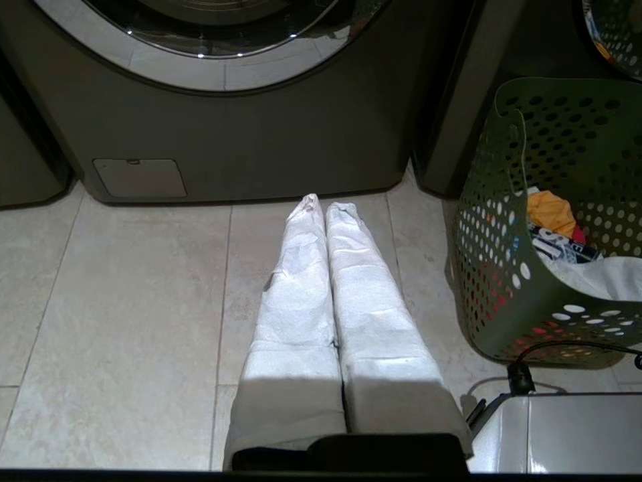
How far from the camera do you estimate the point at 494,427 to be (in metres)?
0.470

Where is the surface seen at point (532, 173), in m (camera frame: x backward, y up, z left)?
(-0.869, 0.129, -0.402)

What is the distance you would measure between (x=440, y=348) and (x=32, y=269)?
80.0 centimetres

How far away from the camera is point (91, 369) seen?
28.37 inches

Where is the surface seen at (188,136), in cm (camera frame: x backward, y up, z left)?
(-76.1, 18.8, 23.8)

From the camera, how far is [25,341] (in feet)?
2.425

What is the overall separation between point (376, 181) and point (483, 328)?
37.1 centimetres

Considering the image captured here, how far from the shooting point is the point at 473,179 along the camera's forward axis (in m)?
0.770

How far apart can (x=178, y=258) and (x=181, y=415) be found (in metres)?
0.307

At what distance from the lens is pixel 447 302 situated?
840 millimetres

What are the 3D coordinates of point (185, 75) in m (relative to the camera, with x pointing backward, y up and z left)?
(-0.651, 0.253, 0.208)

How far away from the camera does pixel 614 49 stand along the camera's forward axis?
2.224 feet

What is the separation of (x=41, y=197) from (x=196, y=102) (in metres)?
0.453

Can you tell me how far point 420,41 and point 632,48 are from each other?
1.001 feet

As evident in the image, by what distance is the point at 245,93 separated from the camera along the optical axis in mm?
700

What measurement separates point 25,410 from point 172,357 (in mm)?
252

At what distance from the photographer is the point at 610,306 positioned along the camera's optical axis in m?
0.523

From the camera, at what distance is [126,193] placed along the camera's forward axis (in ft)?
2.868
